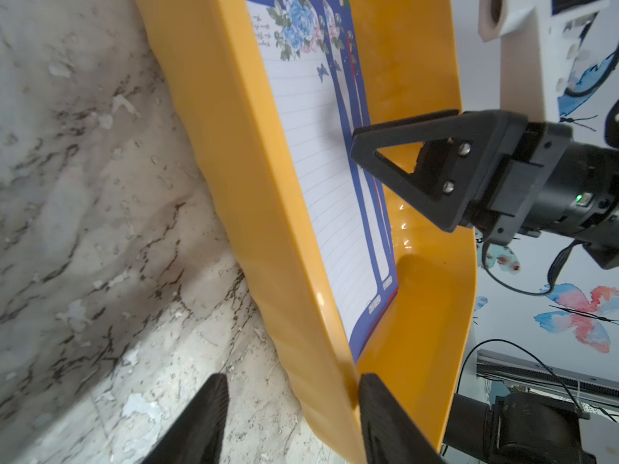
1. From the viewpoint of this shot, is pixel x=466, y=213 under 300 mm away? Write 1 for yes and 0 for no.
1
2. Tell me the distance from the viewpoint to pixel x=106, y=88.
I'd say 96 mm.
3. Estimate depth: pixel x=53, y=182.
That's 83 mm.
